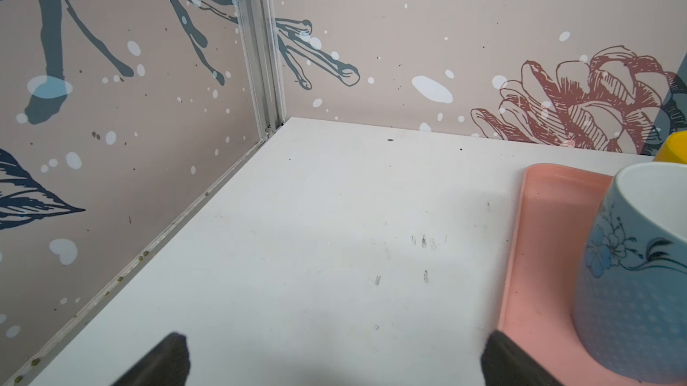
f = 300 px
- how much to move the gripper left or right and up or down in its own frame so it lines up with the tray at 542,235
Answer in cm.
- right by 19.3 centimeters, down by 8.3 centimeters
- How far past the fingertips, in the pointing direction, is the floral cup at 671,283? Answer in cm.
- 3.7 centimeters
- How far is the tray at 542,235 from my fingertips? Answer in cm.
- 26.2 centimeters
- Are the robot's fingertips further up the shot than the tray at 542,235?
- no
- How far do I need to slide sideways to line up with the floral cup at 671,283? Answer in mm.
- right by 153 millimeters
